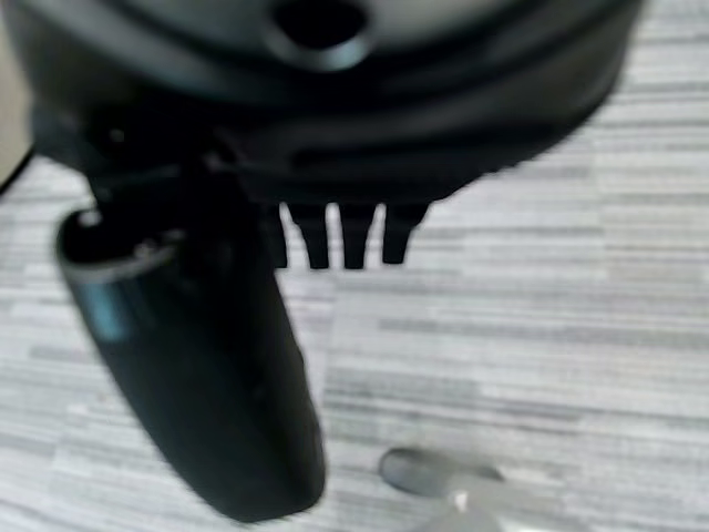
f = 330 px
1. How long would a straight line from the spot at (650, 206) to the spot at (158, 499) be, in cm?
102.9 cm.
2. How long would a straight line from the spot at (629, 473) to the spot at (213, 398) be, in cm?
65.2 cm.
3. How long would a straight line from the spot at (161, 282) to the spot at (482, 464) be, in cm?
59.6 cm.
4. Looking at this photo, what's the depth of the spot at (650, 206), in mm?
570 mm.
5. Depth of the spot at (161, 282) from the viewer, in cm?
5.8 cm.
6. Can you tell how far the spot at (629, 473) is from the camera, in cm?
48.2 cm.
